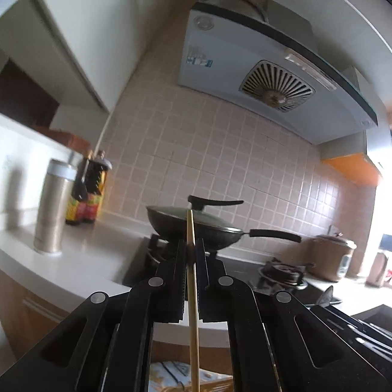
Now find how far the range hood @ (252,79) is from the spot at (95,165).

74.2cm.

What is the distance between the camera and the spot at (199,54)?

57.3cm.

how far away is the steel canister @ (53,207) from the camera in this shot

28.6cm.

closer to camera: the range hood @ (252,79) or the spot at (203,342)?

The spot at (203,342).

